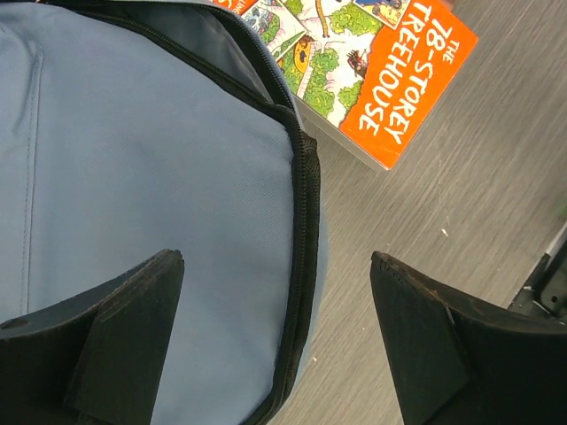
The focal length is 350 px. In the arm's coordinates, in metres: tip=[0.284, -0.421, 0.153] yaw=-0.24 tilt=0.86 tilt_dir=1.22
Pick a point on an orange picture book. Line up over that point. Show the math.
Orange picture book: pixel (370, 64)
Spot straight below the gripper: (271, 250)
Offset right in the image: about 0.082 m
Offset up in the image: about 0.127 m
Image right, in the arm's axes = (cos(yaw), sin(yaw)) = (cos(-0.24), sin(-0.24)) = (0.971, -0.238)
Image up, in the arm's axes = (-sin(yaw), cos(yaw)) = (0.238, 0.971)
Move = offset right * image right + offset up * image up = 0.082 * (0.971, -0.238) + 0.127 * (0.238, 0.971) = (0.110, 0.104) m
New position = tip + move = (0.284, -0.421) + (0.110, 0.104) = (0.394, -0.317) m
Length of the move = sqrt(0.110^2 + 0.104^2) = 0.151 m
Already lined up (within 0.02 m)? 0.151 >= 0.02, so no
